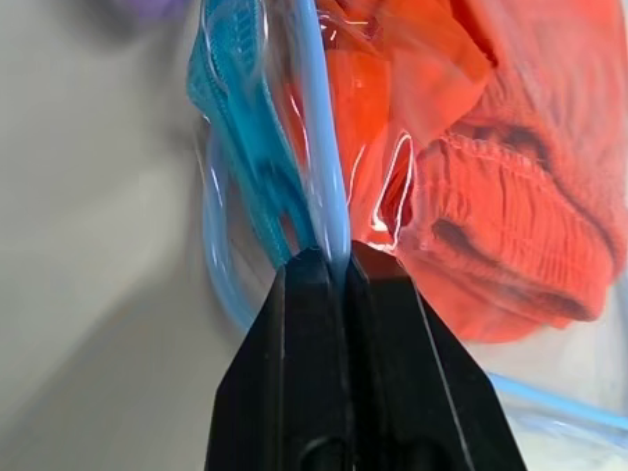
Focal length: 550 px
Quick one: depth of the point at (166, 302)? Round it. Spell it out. eleven centimetres
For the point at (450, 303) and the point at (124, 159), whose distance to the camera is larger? the point at (450, 303)
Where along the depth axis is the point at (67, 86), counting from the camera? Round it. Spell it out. eleven centimetres
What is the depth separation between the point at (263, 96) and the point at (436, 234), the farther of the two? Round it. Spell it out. two centimetres
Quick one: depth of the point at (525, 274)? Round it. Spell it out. fourteen centimetres
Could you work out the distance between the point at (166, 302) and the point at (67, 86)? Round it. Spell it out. five centimetres
